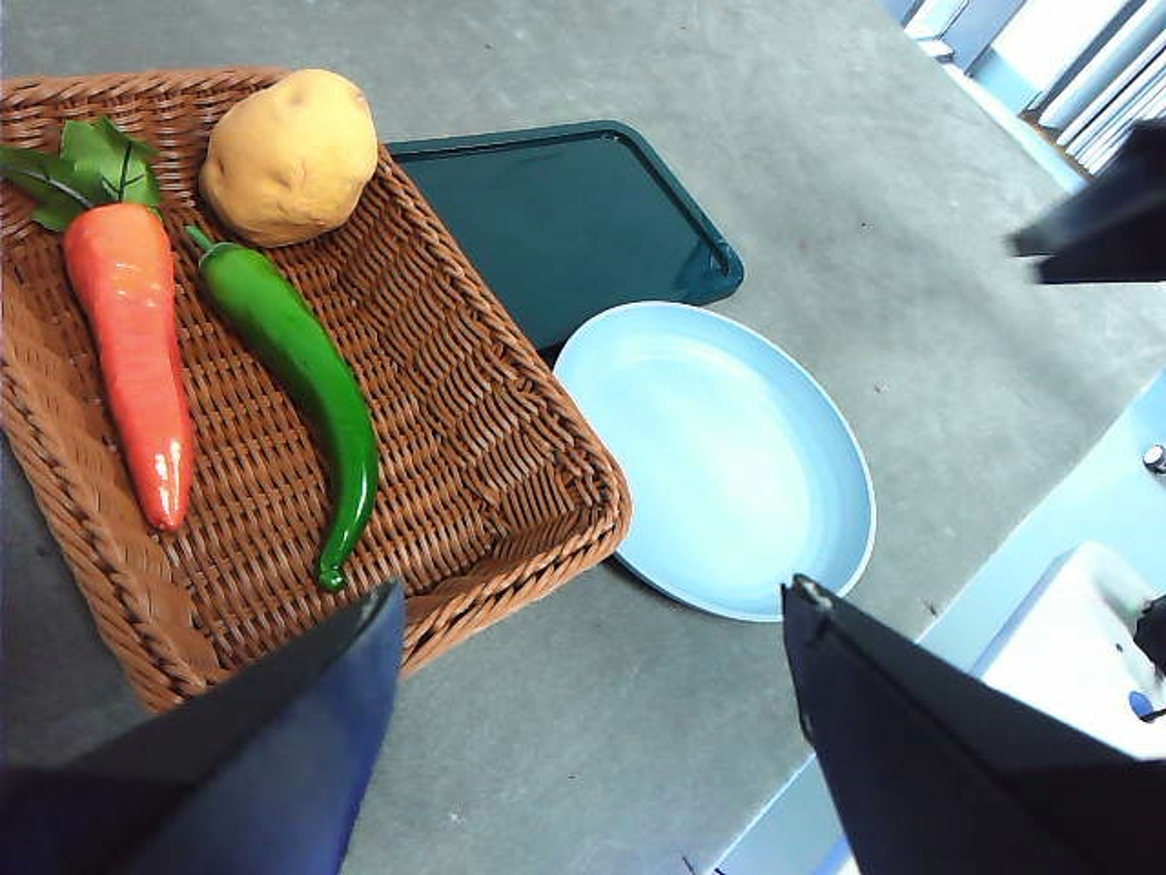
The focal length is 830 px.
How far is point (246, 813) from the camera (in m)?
0.08
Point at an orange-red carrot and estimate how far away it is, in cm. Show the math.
Pixel: (132, 356)
Opposite edges: (104, 207), (191, 491)
Apparent size = √((191 − 104)² + (491 − 207)²) = 297 px
Real size ≈ 12.3 cm
Depth = focal length × real size / apparent size = 830 × 12.3 / 297 = 34.4 cm
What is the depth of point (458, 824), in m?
0.32
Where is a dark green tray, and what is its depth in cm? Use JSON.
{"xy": [563, 217], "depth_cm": 53.0}
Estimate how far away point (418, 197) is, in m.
0.39
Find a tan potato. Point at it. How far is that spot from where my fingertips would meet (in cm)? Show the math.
Where the fingertips would meet: pixel (596, 605), depth ≈ 13.3 cm
Tan potato: pixel (288, 157), depth ≈ 35.9 cm
Ahead = object depth − fingertip depth = 35.9 − 13.3 = 22.6 cm
Right of the fingertips ≈ -13.3 cm
Down from the fingertips ≈ -14.8 cm
Total distance = √(ahead² + right² + down²) = √(22.6² + (-13.3)² + (-14.8)²) = 30.1 cm
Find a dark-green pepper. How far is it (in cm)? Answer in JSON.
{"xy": [299, 389], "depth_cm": 35.3}
